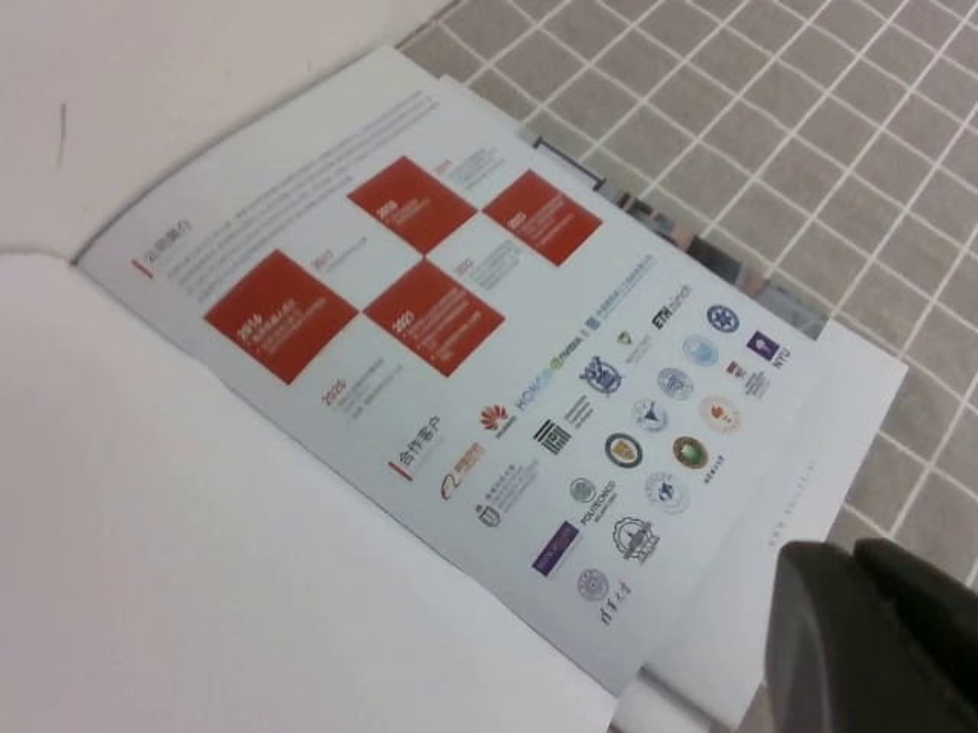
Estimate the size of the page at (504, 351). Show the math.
Real size ≈ 30.3 cm
Edges: (234, 136), (727, 529)
Size in the image = √((727 - 234)² + (529 - 136)²) = 630 px
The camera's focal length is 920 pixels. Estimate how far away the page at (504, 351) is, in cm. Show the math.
Depth = focal length × real size / size in the image = 920 × 30.3 / 630 = 44.2 cm
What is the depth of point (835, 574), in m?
0.100
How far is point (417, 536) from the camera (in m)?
0.384
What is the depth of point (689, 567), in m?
0.385
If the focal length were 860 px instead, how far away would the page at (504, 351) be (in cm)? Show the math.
Depth = focal length × real size / size in the image = 860 × 30.3 / 630 = 41.4 cm
